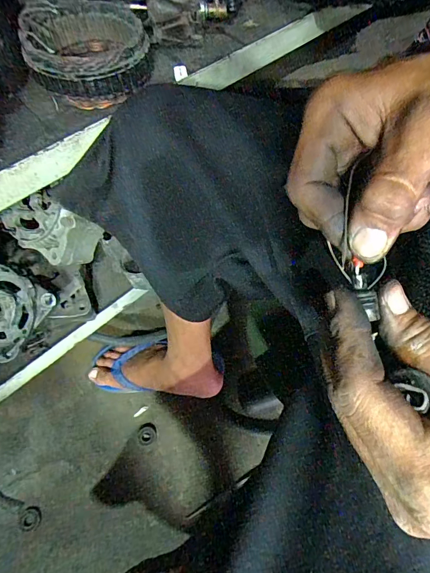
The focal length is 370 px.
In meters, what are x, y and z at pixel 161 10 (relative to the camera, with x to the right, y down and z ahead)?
(-0.060, -0.321, 0.424)

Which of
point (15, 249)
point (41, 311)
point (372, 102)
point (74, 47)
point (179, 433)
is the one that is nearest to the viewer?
point (372, 102)

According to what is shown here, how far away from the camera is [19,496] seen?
0.68 m

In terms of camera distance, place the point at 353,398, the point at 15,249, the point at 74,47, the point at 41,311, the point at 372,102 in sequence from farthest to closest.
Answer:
the point at 15,249 > the point at 41,311 > the point at 74,47 > the point at 372,102 > the point at 353,398

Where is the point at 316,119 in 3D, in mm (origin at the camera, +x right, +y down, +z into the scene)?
(50, -81, 173)

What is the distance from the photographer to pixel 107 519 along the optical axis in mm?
654

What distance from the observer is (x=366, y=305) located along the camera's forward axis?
0.17 m

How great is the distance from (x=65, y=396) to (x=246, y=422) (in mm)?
341

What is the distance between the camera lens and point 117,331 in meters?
0.78

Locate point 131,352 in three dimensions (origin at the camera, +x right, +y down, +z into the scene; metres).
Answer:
(-0.146, 0.117, 0.711)

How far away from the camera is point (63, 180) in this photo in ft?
1.36

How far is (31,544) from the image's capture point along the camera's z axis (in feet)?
2.12

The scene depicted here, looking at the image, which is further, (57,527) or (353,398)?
(57,527)

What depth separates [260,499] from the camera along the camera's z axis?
0.24 m

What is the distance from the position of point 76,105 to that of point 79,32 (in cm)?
11.0

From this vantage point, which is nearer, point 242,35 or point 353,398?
point 353,398

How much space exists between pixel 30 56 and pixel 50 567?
0.71 m

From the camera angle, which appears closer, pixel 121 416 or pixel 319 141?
pixel 319 141

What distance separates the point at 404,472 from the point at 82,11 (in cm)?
54.3

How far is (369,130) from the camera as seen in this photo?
16.6cm

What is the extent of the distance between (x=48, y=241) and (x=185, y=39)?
12.91 inches

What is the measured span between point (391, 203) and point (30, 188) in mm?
365

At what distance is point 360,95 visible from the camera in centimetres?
16.4
